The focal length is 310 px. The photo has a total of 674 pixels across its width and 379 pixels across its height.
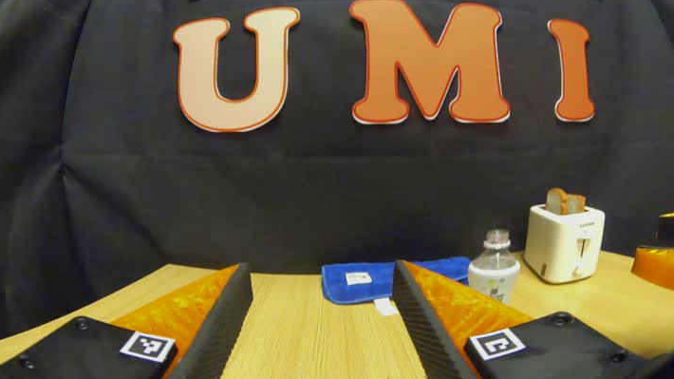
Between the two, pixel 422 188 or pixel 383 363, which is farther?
pixel 422 188

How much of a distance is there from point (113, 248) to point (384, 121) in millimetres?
783

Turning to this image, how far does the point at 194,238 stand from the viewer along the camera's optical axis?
0.671 m

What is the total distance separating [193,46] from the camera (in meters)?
0.568

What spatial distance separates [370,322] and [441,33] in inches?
26.59

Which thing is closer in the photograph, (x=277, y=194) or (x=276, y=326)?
(x=276, y=326)

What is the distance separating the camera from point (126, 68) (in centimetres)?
56.0

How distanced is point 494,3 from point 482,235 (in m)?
0.641

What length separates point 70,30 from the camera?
47.0 centimetres

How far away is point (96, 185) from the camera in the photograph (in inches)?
23.74

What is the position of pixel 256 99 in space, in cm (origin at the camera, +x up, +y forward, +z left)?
(21.6, 60.6, 17.3)

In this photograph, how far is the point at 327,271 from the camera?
2.199 ft

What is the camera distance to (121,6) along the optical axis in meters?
0.511

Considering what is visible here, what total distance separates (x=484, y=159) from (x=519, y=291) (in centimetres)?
33.7

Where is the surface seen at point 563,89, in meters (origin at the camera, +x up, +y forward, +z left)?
(0.243, 0.563, -0.573)

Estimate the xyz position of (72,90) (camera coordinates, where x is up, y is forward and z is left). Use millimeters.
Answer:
(260, 543, 714)

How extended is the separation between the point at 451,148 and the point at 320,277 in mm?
443

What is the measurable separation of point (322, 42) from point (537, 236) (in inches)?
26.94

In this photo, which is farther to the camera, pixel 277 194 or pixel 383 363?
pixel 277 194

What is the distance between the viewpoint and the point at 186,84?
1.928 ft

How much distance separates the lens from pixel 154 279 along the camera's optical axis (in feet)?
1.947
